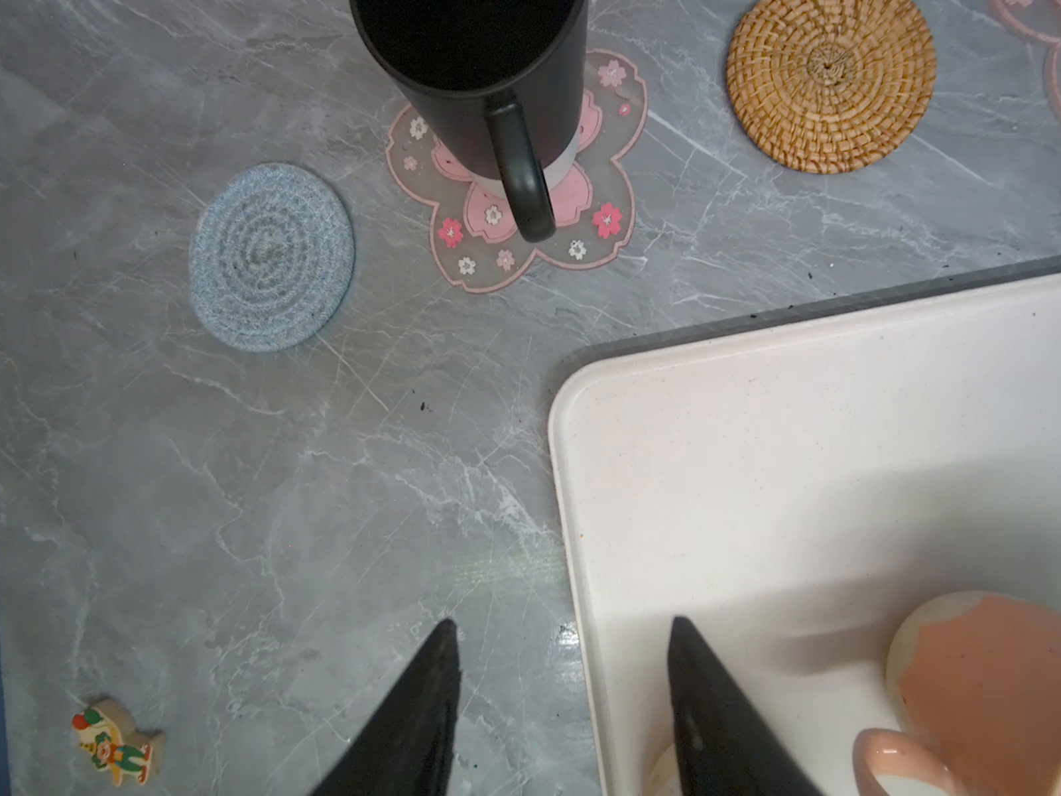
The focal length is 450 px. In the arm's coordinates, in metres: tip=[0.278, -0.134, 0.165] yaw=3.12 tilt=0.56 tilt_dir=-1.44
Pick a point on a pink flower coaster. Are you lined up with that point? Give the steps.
Pink flower coaster: at (484, 255)
Where the gripper would land: (584, 515)
Error right in the picture: about -0.056 m
Error up in the picture: about 0.138 m
Picture right, in the arm's axes = (cos(yaw), sin(yaw)) = (cos(3.12), sin(3.12)) = (-1.000, 0.022)
Picture up, in the arm's axes = (-sin(yaw), cos(yaw)) = (-0.022, -1.000)
Move = error right * picture right + error up * picture up = -0.056 * (-1.000, 0.022) + 0.138 * (-0.022, -1.000) = (0.053, -0.139) m
Goal = tip + move = (0.278, -0.134) + (0.053, -0.139) = (0.331, -0.273) m
Length of the move = sqrt(0.053^2 + (-0.139)^2) = 0.149 m
Lined up (within 0.02 m)? 0.149 >= 0.02, so no
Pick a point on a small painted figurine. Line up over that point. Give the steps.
Small painted figurine: at (122, 753)
Where the gripper would land: (584, 515)
Error right in the picture: about -0.269 m
Error up in the picture: about -0.130 m
Picture right, in the arm's axes = (cos(yaw), sin(yaw)) = (cos(3.12), sin(3.12)) = (-1.000, 0.022)
Picture up, in the arm's axes = (-sin(yaw), cos(yaw)) = (-0.022, -1.000)
Move = error right * picture right + error up * picture up = -0.269 * (-1.000, 0.022) + (-0.130) * (-0.022, -1.000) = (0.272, 0.124) m
Goal = tip + move = (0.278, -0.134) + (0.272, 0.124) = (0.550, -0.010) m
Length of the move = sqrt(0.272^2 + 0.124^2) = 0.299 m
Lined up to begin with (within 0.02 m)? 0.299 >= 0.02, so no
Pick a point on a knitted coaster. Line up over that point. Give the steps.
Knitted coaster: at (272, 247)
Where the gripper would land: (584, 515)
Error right in the picture: about -0.185 m
Error up in the picture: about 0.147 m
Picture right, in the arm's axes = (cos(yaw), sin(yaw)) = (cos(3.12), sin(3.12)) = (-1.000, 0.022)
Picture up, in the arm's axes = (-sin(yaw), cos(yaw)) = (-0.022, -1.000)
Move = error right * picture right + error up * picture up = -0.185 * (-1.000, 0.022) + 0.147 * (-0.022, -1.000) = (0.182, -0.151) m
Goal = tip + move = (0.278, -0.134) + (0.182, -0.151) = (0.460, -0.285) m
Length of the move = sqrt(0.182^2 + (-0.151)^2) = 0.236 m
Lined up to begin with (within 0.02 m)? 0.236 >= 0.02, so no
